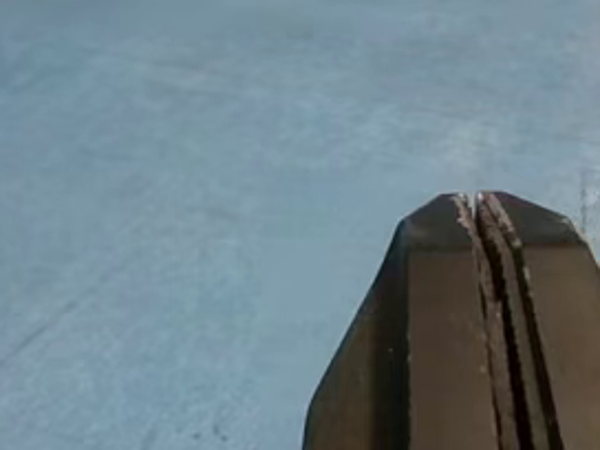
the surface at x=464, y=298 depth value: 8 cm
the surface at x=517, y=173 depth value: 24 cm
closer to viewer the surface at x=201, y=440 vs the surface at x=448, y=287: the surface at x=448, y=287
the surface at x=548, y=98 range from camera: 27 cm
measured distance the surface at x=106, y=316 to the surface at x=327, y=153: 8 cm
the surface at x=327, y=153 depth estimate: 26 cm
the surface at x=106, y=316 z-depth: 22 cm
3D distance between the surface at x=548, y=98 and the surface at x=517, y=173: 4 cm
